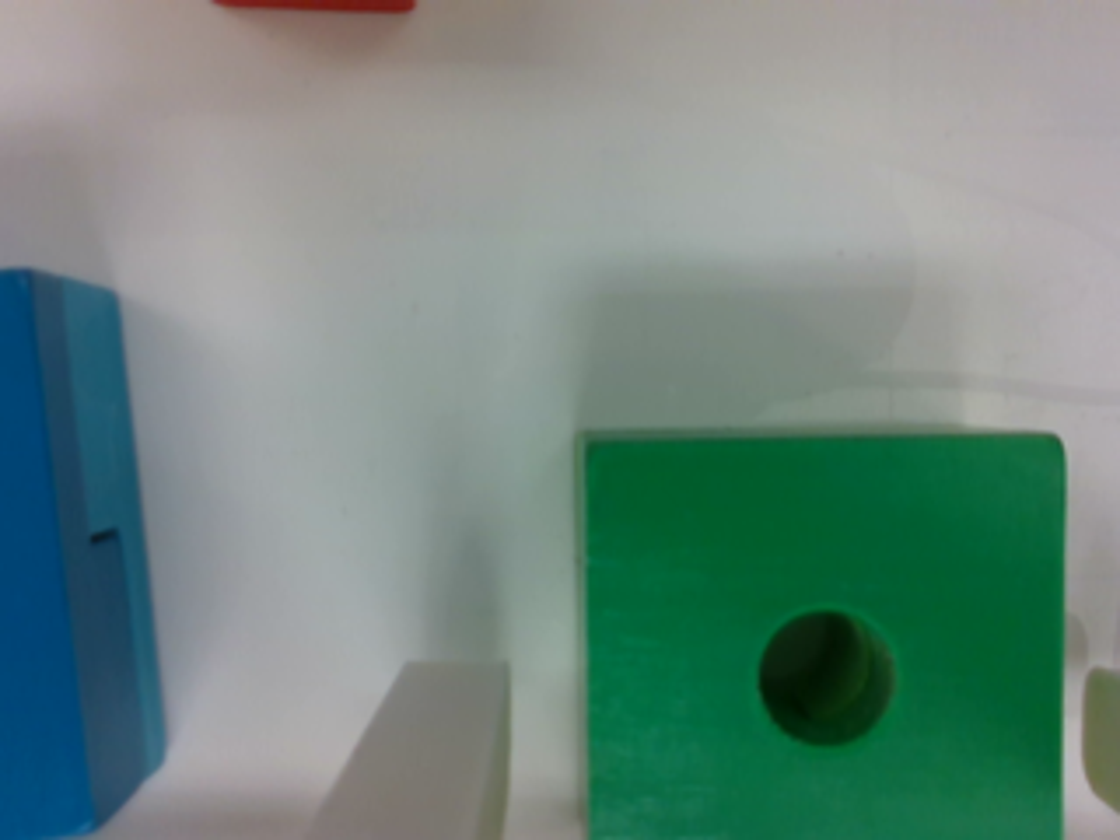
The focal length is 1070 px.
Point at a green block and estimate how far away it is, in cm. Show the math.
Position in the image: (911, 624)
Edge pixels: (589, 637), (1062, 637)
Span in the image = 1062 − 589 = 473 px
Real span ≈ 5.8 cm
Depth = focal length × real span ÷ span in the image = 1070 × 5.8 ÷ 473 = 13.1 cm
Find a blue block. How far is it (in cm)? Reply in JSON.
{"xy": [78, 666], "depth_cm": 13.3}
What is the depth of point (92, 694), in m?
0.136
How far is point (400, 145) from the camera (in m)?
0.159
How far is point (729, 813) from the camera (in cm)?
13.5
